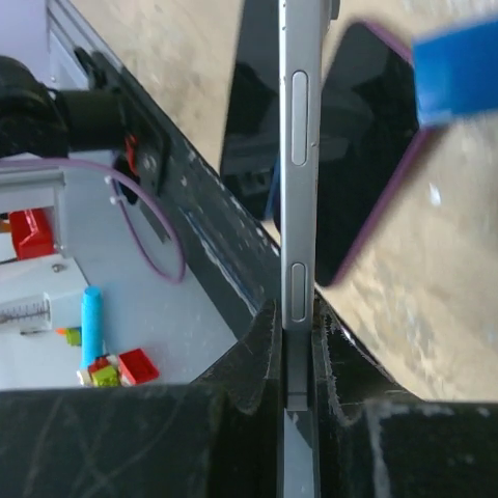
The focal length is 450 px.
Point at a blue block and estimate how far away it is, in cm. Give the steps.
Pixel: (461, 56)
Endpoints: (453, 29), (475, 113)
Size in the image = sqrt((475 - 453)^2 + (113 - 29)^2) = 87 px
Real size ≈ 3.1 cm
Distance = focal length * real size / size in the image = 450 * 3.1 / 87 = 16.0 cm
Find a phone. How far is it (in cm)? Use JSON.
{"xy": [372, 137], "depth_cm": 23.0}
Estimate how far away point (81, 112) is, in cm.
43.2
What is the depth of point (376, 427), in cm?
3.2
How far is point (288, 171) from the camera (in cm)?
9.6
